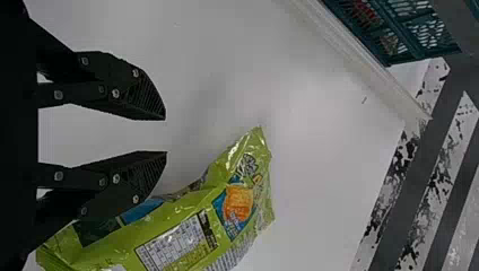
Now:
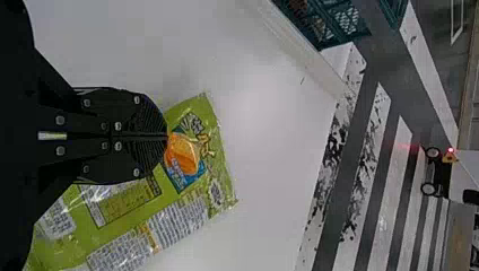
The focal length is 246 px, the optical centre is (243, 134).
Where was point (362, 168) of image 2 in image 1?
[431, 190]
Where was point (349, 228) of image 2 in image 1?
[409, 256]
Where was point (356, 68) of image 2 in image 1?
[435, 74]
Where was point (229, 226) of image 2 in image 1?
[267, 252]
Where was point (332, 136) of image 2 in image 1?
[398, 150]
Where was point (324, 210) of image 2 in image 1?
[380, 231]
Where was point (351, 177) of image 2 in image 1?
[417, 198]
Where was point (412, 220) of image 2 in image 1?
out of view
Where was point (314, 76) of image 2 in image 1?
[379, 94]
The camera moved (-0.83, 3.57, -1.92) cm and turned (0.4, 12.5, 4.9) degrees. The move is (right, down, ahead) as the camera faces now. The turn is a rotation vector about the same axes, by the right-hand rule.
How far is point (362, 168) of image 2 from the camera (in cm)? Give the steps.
Match in image 1: (431, 190)
Lens distortion: small
Without the rotation = (431, 190) rotated by (-0.4, -12.5, -4.9) degrees = (361, 173)
Disparity in y = 173 − 168 = 5 px, too small to triangulate
Estimated depth ≈ 234.8 cm
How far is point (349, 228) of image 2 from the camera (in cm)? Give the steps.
Match in image 1: (409, 256)
Lens distortion: small
Without the rotation = (409, 256) rotated by (-0.4, -12.5, -4.9) degrees = (349, 233)
Disparity in y = 233 − 228 = 5 px, too small to triangulate
Estimated depth ≈ 223.2 cm
